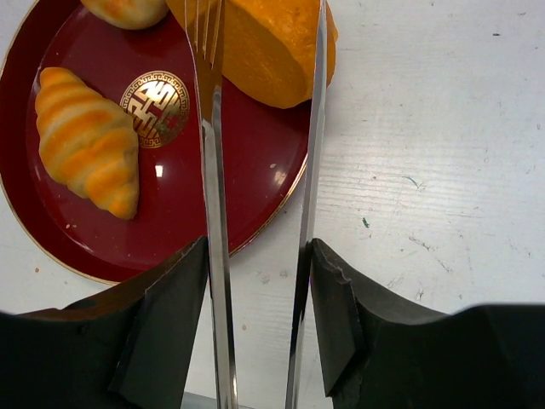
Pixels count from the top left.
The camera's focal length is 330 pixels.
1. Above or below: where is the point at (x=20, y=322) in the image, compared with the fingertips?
below
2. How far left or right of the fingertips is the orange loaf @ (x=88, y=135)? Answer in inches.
5.4 in to the left
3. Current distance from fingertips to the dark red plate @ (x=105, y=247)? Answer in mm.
approx. 204 mm
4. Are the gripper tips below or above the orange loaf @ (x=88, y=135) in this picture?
below
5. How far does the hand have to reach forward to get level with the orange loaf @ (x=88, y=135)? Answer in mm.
approx. 121 mm
